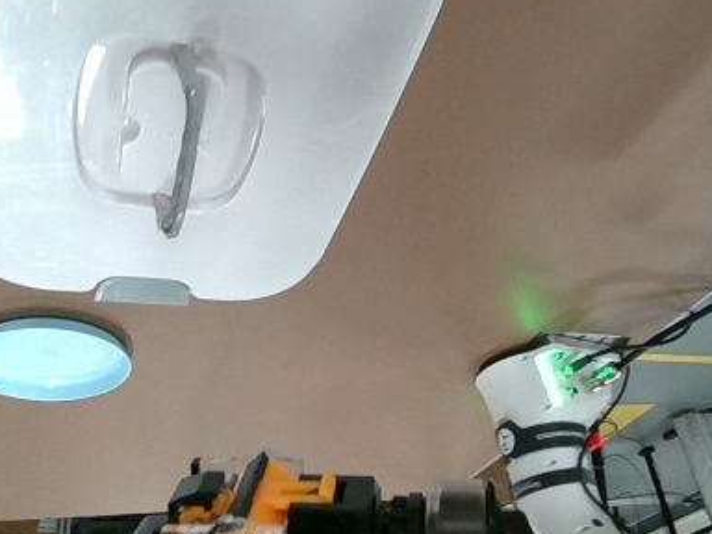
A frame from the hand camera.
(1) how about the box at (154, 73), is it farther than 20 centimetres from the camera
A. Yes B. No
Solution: A. Yes
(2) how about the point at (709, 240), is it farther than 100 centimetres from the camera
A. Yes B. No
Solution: B. No
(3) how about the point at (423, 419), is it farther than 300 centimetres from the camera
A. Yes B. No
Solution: B. No
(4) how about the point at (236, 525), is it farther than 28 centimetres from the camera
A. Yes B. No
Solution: B. No
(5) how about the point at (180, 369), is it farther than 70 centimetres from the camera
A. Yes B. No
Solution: A. Yes
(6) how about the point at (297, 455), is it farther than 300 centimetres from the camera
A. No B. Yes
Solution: A. No
